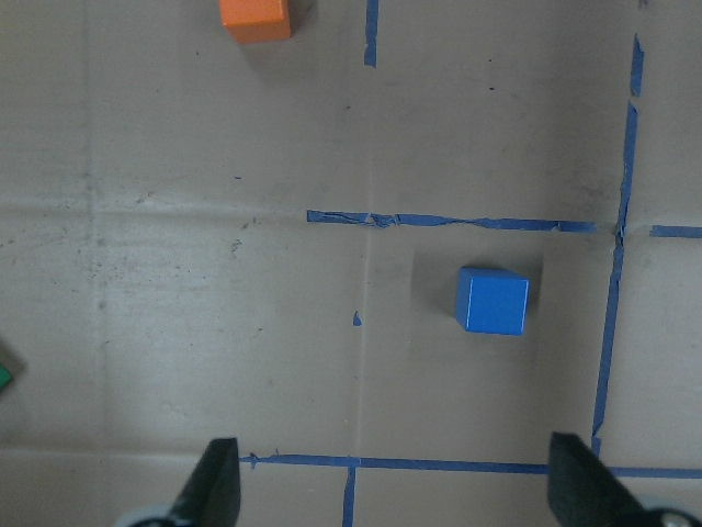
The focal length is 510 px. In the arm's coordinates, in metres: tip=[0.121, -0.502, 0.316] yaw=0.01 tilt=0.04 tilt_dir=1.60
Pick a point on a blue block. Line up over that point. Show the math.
Blue block: at (490, 299)
Going straight down, the gripper lands at: (367, 301)
Offset right in the image ≈ 0.102 m
Offset up in the image ≈ 0.007 m
Image right, in the arm's axes = (cos(yaw), sin(yaw)) = (cos(0.01), sin(0.01)) = (1.000, 0.010)
Image up, in the arm's axes = (-sin(yaw), cos(yaw)) = (-0.010, 1.000)
Move = offset right × image right + offset up × image up = 0.102 × (1.000, 0.010) + 0.007 × (-0.010, 1.000) = (0.102, 0.008) m
New position = tip + move = (0.121, -0.502) + (0.102, 0.008) = (0.223, -0.494) m
Length of the move = √(0.102² + 0.008²) = 0.102 m
Lined up already (within 0.02 m)? 0.102 ≥ 0.02, so no
